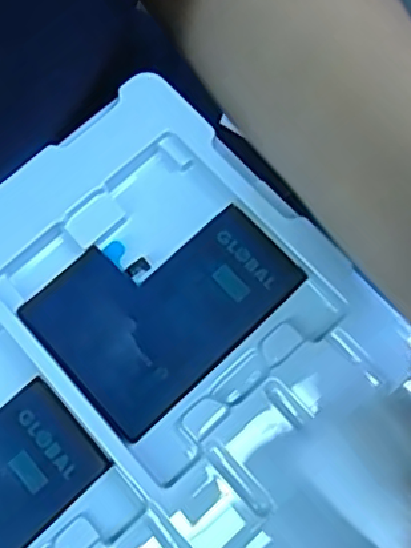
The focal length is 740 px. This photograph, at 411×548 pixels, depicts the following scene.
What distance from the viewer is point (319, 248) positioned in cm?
28.9

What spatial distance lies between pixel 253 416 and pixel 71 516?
0.073m

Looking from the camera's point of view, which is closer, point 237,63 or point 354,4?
point 354,4

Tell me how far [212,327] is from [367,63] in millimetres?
111

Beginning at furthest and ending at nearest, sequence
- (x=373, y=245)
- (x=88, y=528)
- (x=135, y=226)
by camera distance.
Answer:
(x=135, y=226) → (x=88, y=528) → (x=373, y=245)

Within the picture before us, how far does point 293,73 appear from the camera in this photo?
0.861ft

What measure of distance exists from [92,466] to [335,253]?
11.9 cm

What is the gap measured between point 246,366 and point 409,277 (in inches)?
3.26

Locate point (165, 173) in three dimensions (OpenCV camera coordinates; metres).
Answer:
(-0.017, -0.042, 0.304)

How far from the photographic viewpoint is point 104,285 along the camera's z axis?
0.946ft

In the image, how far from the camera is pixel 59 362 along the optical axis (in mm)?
278

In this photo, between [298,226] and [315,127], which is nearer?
[315,127]

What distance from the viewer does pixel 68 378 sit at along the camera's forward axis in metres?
0.275

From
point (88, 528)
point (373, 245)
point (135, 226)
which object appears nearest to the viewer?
point (373, 245)

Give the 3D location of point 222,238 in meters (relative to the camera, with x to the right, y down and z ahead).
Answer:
(0.007, -0.014, 0.293)

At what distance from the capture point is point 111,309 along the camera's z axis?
286 mm

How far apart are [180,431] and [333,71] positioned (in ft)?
0.453

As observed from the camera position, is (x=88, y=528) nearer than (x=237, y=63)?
Yes

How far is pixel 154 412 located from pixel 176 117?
0.381 feet

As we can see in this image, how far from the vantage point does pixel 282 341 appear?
0.285 m

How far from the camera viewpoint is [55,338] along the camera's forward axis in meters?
0.281

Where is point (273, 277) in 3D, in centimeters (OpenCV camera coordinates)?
(2.6, 0.1, 29.2)

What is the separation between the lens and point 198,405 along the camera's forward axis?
279 millimetres
